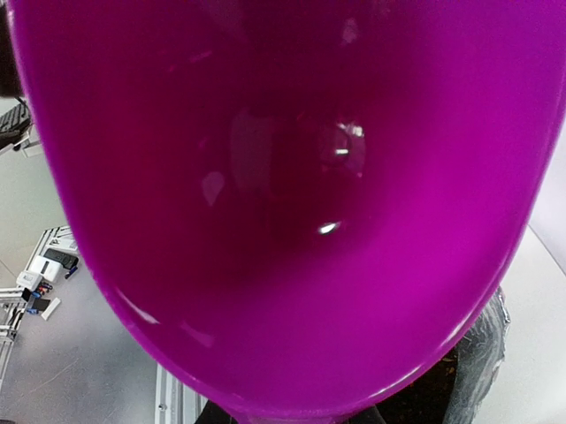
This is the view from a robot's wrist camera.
Looking through the camera, the spot at pixel (x=11, y=227) is about 78.2 centimeters away.
A straight line from the spot at pixel (x=40, y=358) to the spot at pixel (x=483, y=389) would be 73.3 centimeters long.
Looking through the camera, the spot at pixel (x=153, y=386) is about 41.5 centimeters away.
Seen from the camera, the spot at pixel (x=50, y=299) lies at a depth of 57.6 centimeters.
The distance between the lens and the spot at pixel (x=40, y=358) is 45.6 centimeters.
The depth of the spot at pixel (x=483, y=389) is 13.8 centimeters.
Measured in 3D, the distance from the spot at pixel (x=110, y=341) to the spot at pixel (x=153, y=386) is 13.9 centimeters.
